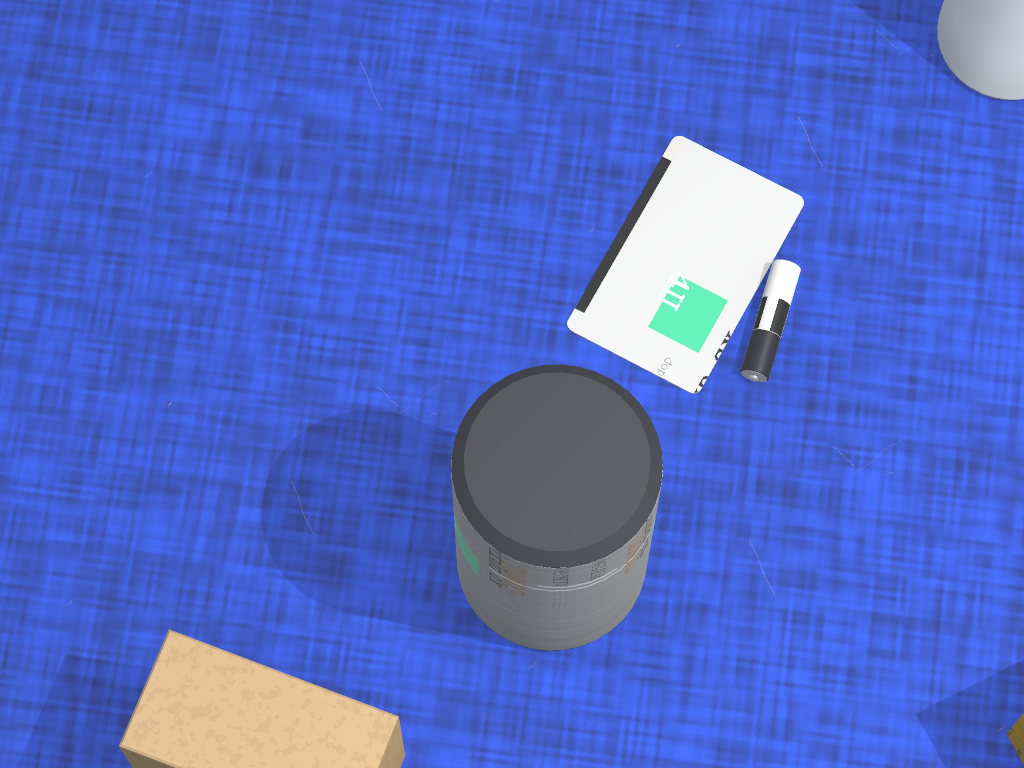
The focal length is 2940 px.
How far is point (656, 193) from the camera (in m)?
1.072
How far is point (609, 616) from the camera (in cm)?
99.3
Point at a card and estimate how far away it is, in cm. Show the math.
Pixel: (685, 264)
Endpoints: (630, 361), (739, 166)
Apparent size = √((739 - 630)² + (361 - 166)²) = 223 px
Real size ≈ 8.5 cm
Distance = focal length · real size / apparent size = 2940 · 8.5 / 223 = 112.1 cm
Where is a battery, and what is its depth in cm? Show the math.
Pixel: (770, 320)
Endpoints: (752, 380), (788, 261)
Apparent size = √((788 - 752)² + (380 - 261)²) = 124 px
Real size ≈ 4.6 cm
Distance = focal length · real size / apparent size = 2940 · 4.6 / 124 = 109.1 cm
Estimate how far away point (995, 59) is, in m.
1.051
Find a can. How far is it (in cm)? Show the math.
Pixel: (554, 505)
Endpoints: (454, 513), (657, 501)
Apparent size = √((657 - 454)² + (513 - 501)²) = 203 px
Real size ≈ 6.3 cm
Distance = focal length · real size / apparent size = 2940 · 6.3 / 203 = 91.2 cm
